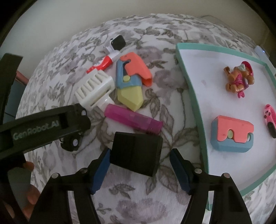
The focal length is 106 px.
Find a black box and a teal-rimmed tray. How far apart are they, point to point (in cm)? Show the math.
Black box: pixel (136, 153), depth ≈ 10.0 cm
Teal-rimmed tray: pixel (195, 96), depth ≈ 10.3 cm
Offset across the image ≈ 8.6 cm
Depth offset = 10.3 − 10.0 = 0.3 cm
Straight-line distance = √(offset across the image² + depth offset²) = √(8.6² + 0.3²) = 8.6 cm
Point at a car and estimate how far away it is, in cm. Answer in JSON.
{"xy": [70, 144], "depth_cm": 12.2}
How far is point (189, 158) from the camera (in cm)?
11.4
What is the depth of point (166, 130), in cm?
12.9
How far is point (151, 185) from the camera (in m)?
0.11
